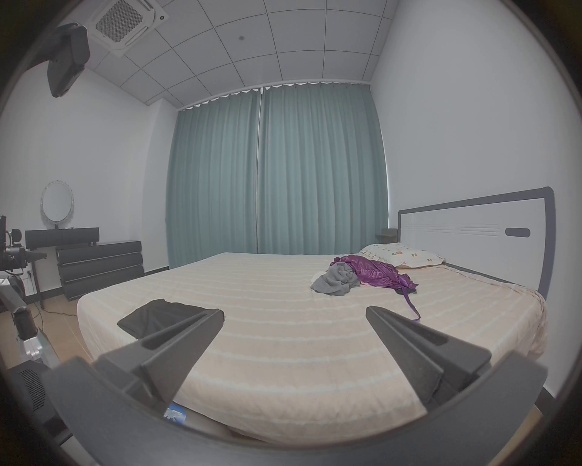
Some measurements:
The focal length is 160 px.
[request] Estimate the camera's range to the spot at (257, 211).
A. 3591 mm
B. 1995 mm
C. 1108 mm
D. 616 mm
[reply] B
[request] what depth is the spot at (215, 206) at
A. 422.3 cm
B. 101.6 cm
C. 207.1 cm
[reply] C
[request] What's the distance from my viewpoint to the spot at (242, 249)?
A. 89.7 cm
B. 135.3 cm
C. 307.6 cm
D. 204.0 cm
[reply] D
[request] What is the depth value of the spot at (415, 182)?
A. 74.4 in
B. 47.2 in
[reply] B
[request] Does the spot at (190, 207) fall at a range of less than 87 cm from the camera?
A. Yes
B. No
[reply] B
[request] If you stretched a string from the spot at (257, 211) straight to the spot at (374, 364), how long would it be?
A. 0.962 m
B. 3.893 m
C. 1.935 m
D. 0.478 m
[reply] C
